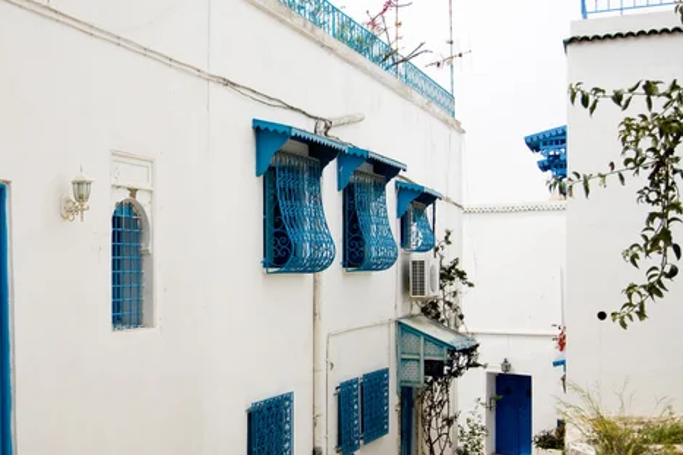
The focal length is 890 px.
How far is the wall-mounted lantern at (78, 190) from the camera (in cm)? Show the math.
Edges: (83, 173), (65, 220)
Physical span ~ 34.8 cm
Span in pixels = sqrt((83 - 65)**2 + (220 - 173)**2) = 50 px
Distance = focal length * physical span / span in pixels = 890 * 34.8 / 50 = 619.4 cm
